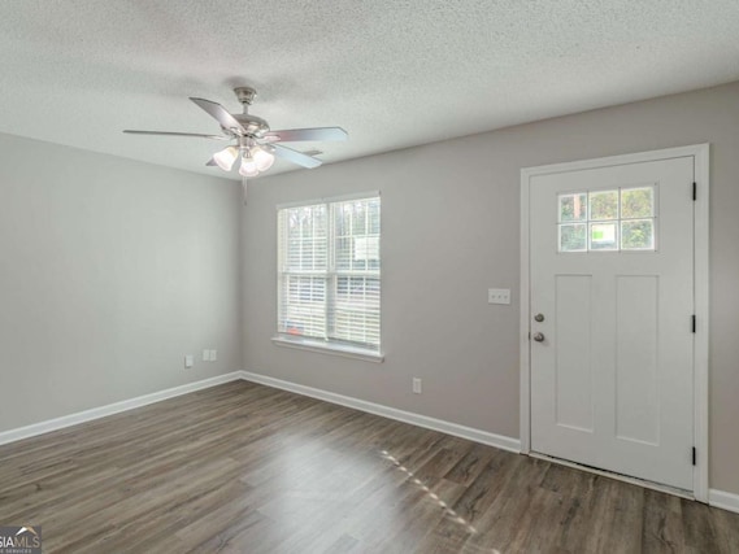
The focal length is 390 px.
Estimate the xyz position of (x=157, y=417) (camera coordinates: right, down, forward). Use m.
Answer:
(-2.02, 1.34, 3.76)

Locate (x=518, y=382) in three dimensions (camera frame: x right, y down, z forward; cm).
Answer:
(116, 81, 301)

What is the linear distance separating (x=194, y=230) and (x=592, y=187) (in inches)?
158

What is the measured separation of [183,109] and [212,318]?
2.69 meters

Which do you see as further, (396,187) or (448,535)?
(396,187)

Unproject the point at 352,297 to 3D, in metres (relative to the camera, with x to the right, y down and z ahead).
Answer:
(-0.17, 0.21, 4.05)

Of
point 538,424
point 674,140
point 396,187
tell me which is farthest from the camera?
point 396,187

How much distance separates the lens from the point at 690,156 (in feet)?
7.74

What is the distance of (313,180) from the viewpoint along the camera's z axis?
4301 mm

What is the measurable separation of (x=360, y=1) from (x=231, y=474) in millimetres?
2894

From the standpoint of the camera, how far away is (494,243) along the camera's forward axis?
3.11 meters

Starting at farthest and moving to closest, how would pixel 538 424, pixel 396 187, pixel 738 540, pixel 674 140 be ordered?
pixel 396 187, pixel 538 424, pixel 674 140, pixel 738 540

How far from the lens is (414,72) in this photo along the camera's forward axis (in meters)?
2.19

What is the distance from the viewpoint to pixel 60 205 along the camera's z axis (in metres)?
3.52

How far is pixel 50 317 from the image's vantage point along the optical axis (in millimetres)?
3465

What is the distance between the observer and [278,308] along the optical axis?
467cm

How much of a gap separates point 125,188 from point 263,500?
326 centimetres

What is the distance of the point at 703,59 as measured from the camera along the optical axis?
2.03 meters

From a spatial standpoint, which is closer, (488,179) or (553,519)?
(553,519)

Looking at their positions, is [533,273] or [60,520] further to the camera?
[533,273]

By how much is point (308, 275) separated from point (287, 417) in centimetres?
151

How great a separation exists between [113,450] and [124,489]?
0.68 m

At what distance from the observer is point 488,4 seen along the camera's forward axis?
1636mm
